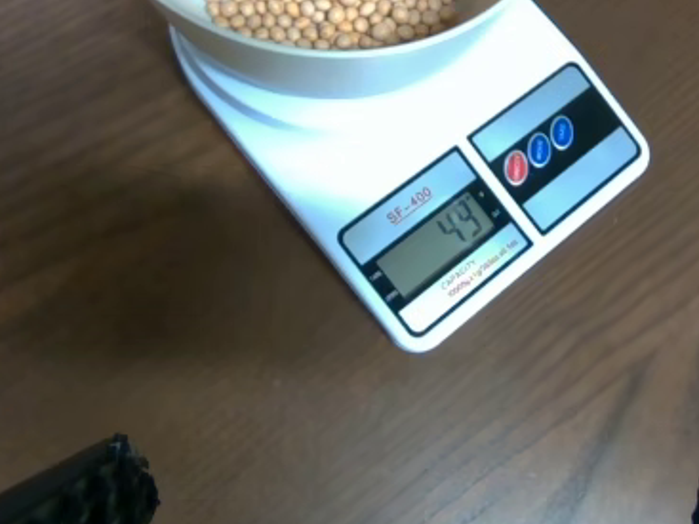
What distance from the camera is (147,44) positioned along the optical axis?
30.5 cm

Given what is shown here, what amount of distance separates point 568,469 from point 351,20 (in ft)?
0.699

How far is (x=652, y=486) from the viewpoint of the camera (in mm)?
258

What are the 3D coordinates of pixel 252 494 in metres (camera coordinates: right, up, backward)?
(-0.038, -0.094, -0.257)

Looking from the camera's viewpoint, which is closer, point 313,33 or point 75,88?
point 313,33

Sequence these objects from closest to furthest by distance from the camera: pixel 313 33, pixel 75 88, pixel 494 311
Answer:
pixel 313 33 → pixel 494 311 → pixel 75 88

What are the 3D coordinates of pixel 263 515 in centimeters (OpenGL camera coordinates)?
(-3.4, -10.2, -25.5)

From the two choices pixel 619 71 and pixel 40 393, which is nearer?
pixel 40 393

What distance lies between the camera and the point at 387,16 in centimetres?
26.0

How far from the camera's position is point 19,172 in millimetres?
289

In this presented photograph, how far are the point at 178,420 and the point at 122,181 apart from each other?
10.7 centimetres

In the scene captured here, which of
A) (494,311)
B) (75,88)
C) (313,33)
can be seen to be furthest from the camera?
(75,88)

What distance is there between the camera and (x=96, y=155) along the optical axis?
29.1 cm

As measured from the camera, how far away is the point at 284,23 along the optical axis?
0.256 m

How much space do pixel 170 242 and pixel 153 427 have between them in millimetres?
78

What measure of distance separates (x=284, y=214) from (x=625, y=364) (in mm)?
170

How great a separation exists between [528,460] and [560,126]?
151mm

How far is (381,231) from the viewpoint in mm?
261

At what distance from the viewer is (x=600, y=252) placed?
0.283 meters

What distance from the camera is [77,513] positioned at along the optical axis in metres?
0.087

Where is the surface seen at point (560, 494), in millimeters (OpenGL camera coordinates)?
(91, -101, -257)

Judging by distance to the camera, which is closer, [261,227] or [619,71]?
[261,227]

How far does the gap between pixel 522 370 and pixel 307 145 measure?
0.136 m
